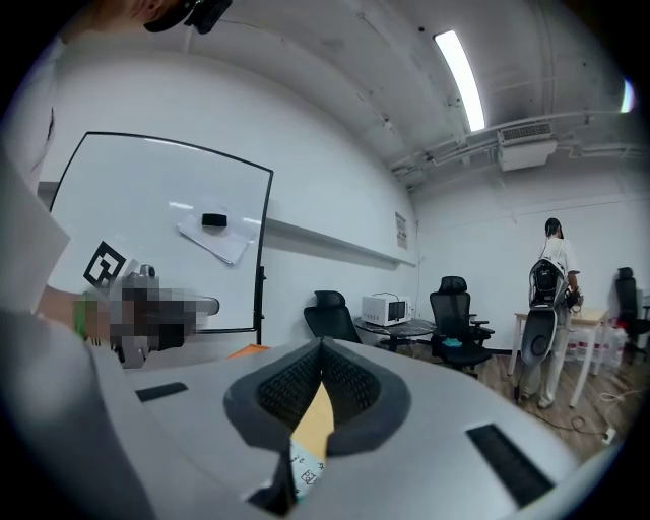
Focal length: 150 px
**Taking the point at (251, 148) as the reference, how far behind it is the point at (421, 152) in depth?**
0.884m

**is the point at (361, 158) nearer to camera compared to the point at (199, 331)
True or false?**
False

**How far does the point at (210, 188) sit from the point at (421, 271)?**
3.054m

